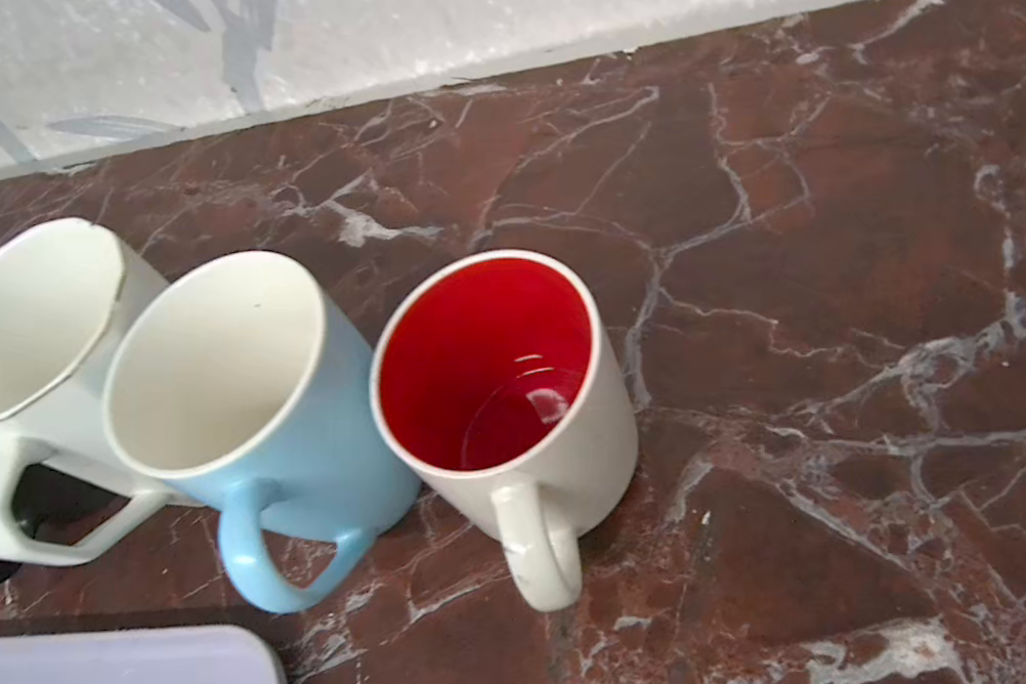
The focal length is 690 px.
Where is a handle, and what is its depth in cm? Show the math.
Location: (537, 539)
Opposite edges: (514, 473), (563, 608)
Size in pixels = √((563 − 514)² + (608 − 473)²) = 144 px
Actual size ≈ 4.7 cm
Distance from the camera = focal length × actual size ÷ size in pixels = 690 × 4.7 ÷ 144 = 22.5 cm
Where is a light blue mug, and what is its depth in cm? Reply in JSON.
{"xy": [237, 389], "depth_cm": 27.7}
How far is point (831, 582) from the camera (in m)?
0.261
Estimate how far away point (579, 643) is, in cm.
27.2
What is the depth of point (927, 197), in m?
0.324
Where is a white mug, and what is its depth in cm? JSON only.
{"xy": [496, 381], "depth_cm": 30.1}
